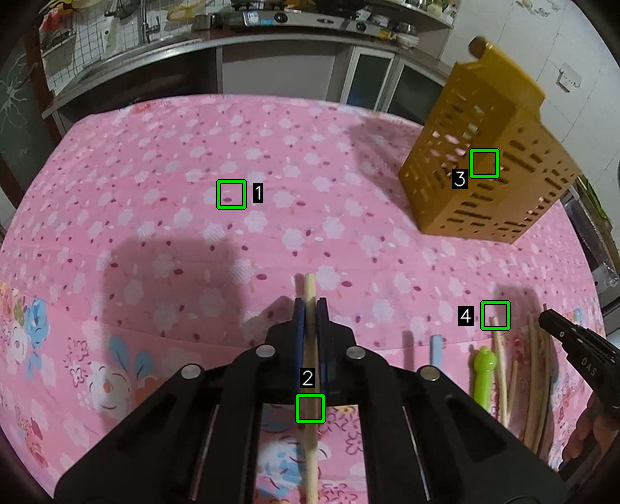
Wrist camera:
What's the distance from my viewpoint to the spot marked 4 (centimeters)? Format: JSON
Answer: {"value_cm": 15.2}
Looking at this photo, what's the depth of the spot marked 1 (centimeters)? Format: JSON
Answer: {"value_cm": 16.8}
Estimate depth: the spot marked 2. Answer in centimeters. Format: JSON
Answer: {"value_cm": 9.9}
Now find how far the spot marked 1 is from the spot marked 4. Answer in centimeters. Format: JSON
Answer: {"value_cm": 23.8}
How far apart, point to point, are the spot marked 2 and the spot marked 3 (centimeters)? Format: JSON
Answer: {"value_cm": 17.4}
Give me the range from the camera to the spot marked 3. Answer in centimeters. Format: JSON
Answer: {"value_cm": 11.6}
